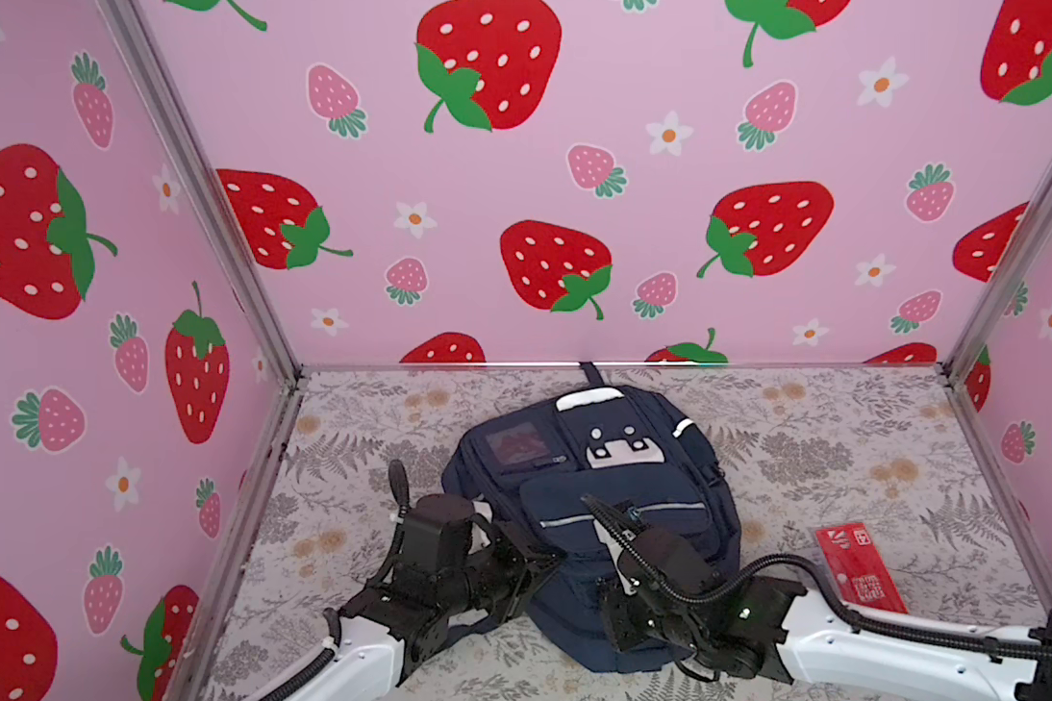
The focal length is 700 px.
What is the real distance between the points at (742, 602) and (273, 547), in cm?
71.8
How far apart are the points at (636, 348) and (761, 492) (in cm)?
35.0
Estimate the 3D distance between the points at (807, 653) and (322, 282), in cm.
93.7
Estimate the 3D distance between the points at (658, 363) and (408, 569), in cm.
73.8
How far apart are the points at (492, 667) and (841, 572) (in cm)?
49.4
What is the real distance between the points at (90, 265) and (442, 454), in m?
0.52
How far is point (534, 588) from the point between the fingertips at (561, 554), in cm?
7.1
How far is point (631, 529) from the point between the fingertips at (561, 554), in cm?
15.2
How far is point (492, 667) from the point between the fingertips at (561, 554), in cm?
18.8
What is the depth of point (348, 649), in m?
0.57
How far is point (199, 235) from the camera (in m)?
1.02
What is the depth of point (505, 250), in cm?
110.6
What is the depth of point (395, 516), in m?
0.67
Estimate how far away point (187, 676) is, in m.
0.94
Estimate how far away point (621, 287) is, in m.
1.16
